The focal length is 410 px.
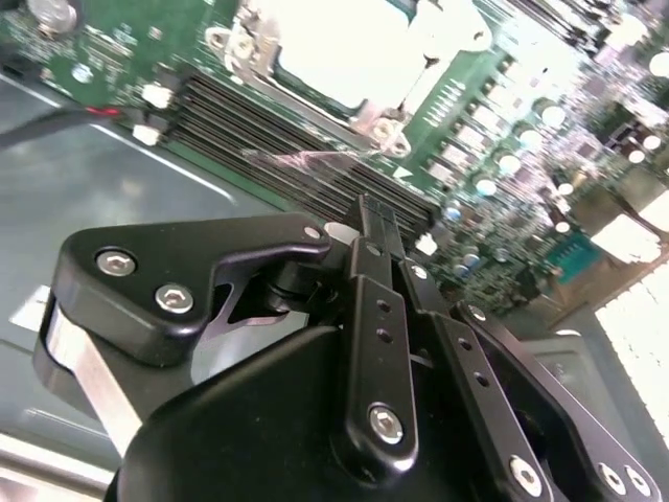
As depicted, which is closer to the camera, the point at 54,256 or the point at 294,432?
the point at 294,432

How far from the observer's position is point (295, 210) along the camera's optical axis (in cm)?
22.4

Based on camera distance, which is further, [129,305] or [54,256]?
[54,256]

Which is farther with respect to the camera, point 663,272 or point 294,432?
point 663,272

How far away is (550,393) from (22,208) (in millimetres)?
181

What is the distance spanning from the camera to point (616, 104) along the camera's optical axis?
0.572 feet

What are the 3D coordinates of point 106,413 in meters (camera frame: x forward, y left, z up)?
(0.069, 0.038, -0.028)

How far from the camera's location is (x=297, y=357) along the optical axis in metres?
0.078

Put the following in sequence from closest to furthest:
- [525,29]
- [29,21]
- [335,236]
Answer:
[335,236] → [525,29] → [29,21]

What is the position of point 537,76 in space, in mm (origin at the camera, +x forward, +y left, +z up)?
(171, -85, 72)

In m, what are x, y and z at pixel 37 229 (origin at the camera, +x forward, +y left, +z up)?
(0.147, 0.107, 0.007)

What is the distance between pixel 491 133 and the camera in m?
0.187

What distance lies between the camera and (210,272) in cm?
8.3

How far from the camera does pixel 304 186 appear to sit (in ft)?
0.699

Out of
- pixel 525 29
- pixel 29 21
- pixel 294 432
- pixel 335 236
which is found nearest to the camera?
pixel 294 432

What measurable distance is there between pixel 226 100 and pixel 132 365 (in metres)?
0.150

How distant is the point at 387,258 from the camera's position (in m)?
0.124

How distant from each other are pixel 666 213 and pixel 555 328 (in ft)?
0.241

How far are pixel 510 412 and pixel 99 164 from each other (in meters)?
0.189

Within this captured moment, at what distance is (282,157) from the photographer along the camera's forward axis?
20.5 centimetres

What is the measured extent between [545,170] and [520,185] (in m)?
0.013

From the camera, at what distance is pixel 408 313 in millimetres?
110

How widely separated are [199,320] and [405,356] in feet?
0.131
